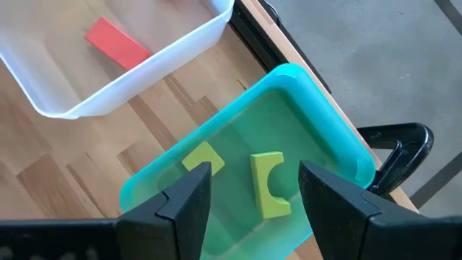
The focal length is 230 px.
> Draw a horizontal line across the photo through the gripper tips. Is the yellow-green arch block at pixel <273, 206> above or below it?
below
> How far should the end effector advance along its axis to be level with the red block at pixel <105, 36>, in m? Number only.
0.157
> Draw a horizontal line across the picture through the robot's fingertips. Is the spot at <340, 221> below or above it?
below
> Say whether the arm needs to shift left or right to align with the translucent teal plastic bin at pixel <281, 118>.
right
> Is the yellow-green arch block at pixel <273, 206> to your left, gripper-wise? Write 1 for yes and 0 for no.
0
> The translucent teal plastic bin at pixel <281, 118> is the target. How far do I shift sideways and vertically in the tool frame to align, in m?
right by 0.041 / down by 0.024
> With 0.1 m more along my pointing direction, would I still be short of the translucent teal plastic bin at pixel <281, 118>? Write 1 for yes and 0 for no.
1
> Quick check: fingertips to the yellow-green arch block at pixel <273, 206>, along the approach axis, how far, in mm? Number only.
93
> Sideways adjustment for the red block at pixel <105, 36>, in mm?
left by 143
